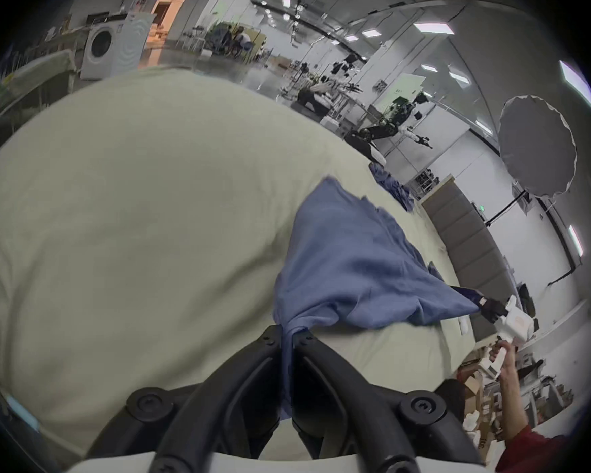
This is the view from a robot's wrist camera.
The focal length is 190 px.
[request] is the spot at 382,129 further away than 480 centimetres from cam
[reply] Nope
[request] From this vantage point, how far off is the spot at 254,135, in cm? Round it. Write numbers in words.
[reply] Forty-one centimetres
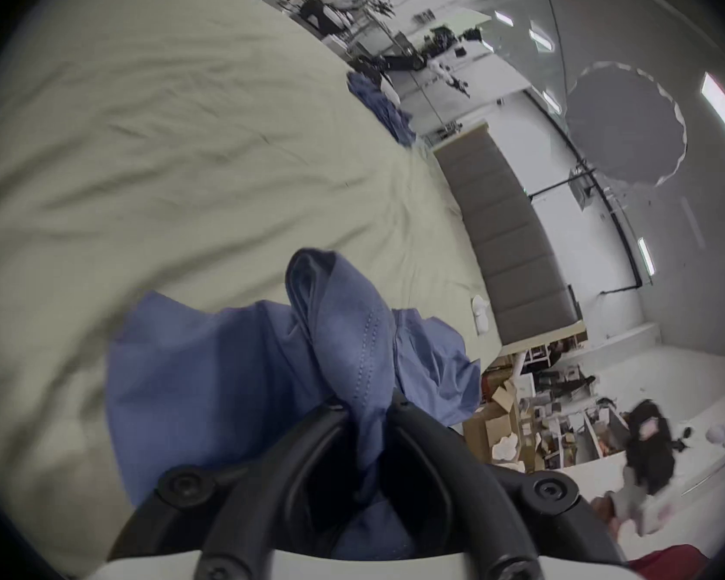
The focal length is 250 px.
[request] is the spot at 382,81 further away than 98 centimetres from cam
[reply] Yep
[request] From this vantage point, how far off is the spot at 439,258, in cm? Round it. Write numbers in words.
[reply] Fifty-seven centimetres
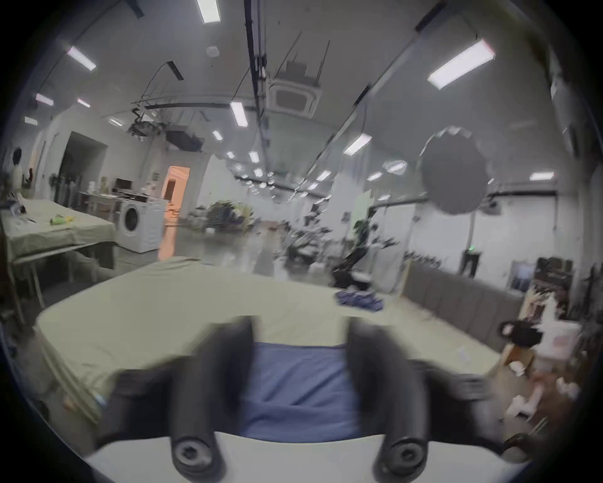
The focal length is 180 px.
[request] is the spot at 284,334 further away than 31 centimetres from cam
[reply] Yep
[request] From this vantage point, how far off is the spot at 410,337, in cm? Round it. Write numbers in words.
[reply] Eighty-one centimetres
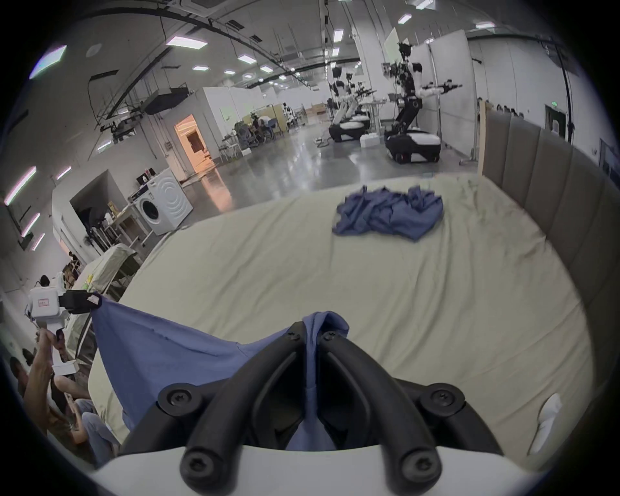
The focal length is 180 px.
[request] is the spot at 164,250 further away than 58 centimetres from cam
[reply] Yep
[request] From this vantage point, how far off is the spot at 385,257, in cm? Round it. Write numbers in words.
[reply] Forty-four centimetres
